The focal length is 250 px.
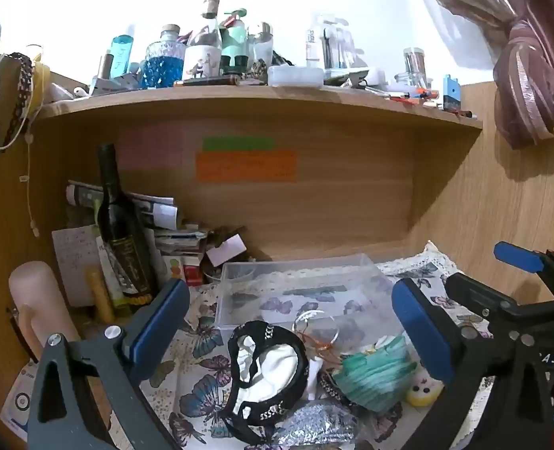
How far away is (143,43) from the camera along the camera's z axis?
35.7cm

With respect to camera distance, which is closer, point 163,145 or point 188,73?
point 188,73

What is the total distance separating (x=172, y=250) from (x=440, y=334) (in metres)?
0.392

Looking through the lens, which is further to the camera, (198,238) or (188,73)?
(198,238)

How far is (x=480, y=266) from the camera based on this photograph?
0.349m

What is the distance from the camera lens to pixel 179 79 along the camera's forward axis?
262 mm

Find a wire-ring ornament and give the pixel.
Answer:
[315,332]

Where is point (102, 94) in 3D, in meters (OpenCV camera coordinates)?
(-0.231, -0.162, 0.222)

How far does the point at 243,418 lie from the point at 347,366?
120 mm

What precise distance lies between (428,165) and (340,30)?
371 millimetres

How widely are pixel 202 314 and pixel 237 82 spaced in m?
0.341

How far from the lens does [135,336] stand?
0.218 feet

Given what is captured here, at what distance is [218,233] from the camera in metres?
0.447

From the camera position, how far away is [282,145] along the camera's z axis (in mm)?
478

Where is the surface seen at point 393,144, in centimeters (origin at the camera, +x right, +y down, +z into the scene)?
(27.7, -19.2, 51.4)

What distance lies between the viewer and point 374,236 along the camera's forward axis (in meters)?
0.580

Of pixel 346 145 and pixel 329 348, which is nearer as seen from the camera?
pixel 329 348

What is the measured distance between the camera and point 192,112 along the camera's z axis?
34.8 centimetres
